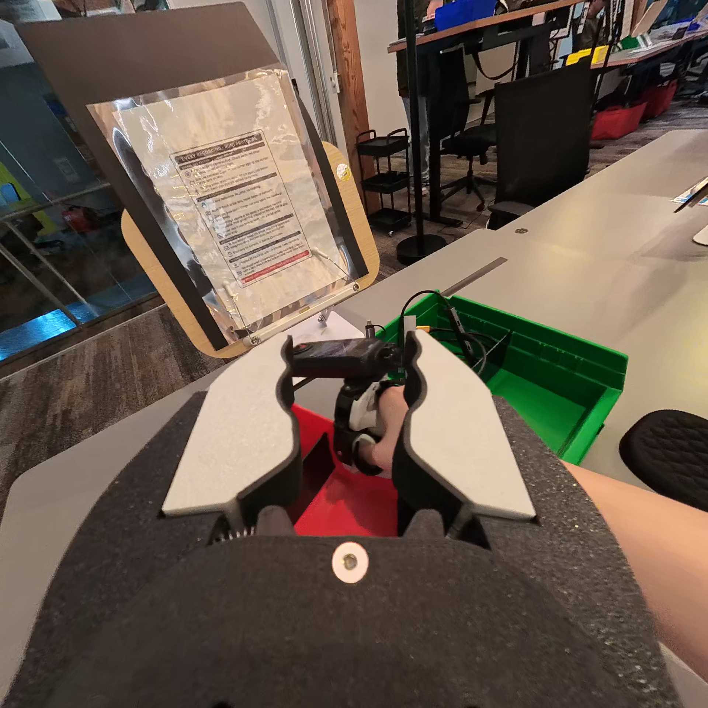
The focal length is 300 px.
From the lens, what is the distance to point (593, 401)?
0.412 meters

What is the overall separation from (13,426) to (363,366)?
100.81 inches

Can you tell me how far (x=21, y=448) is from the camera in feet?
5.293

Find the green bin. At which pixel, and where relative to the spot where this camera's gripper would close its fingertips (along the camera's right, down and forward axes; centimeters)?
(555, 367), offset (29.4, 2.9, 28.6)

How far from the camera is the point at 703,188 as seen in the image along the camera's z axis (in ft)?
1.927

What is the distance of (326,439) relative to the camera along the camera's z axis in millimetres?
377

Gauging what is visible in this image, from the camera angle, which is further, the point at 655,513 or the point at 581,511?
the point at 655,513

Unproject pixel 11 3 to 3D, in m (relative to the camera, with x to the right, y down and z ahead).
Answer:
(-3.565, -3.649, 3.089)

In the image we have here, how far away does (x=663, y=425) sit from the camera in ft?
1.228

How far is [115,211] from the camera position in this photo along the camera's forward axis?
4.553 meters

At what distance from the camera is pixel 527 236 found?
872mm

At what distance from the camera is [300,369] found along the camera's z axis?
300 millimetres

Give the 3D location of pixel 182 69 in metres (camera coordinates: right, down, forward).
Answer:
(-0.217, -0.360, 0.376)

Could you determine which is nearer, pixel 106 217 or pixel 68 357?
pixel 68 357

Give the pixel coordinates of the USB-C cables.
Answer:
(455, 333)

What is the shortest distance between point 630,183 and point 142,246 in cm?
142.2

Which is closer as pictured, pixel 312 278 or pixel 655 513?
pixel 655 513

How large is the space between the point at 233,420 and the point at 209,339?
0.400 m

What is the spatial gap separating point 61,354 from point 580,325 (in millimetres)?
3173
